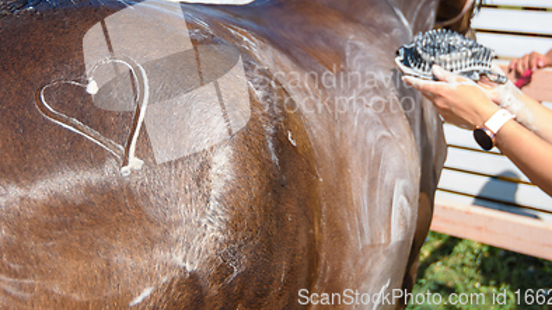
Quick one: depth of the curry comb?
[a] 972 mm [b] 460 mm
a
distance camera the point at (224, 174)
[a] 510 mm [b] 788 mm [c] 1217 mm
b
For this image, determine the depth of the point at (73, 219).
[a] 409 mm [b] 233 mm [c] 721 mm [d] 132 mm
c
